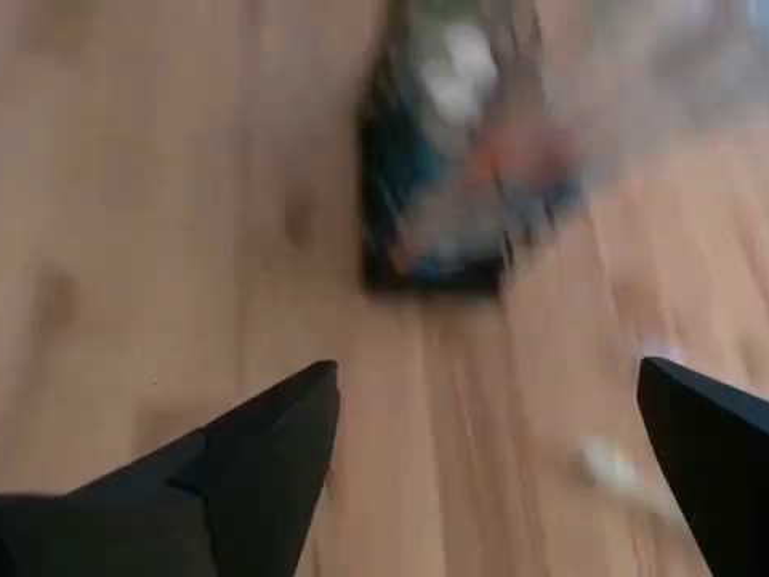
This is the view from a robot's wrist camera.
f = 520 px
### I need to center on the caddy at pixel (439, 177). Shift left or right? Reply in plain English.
Relative to the gripper, the caddy at pixel (439, 177) is on the left.

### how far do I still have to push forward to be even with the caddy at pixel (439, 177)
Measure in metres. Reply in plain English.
The remaining forward travel before the fingers are even with the caddy at pixel (439, 177) is 0.12 metres.

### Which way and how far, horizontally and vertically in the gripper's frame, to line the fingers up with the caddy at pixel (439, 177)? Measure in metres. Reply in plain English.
In the gripper frame, pointing the fingers straight at the caddy at pixel (439, 177) calls for a shift of 0.01 metres to the left and 0.02 metres up.

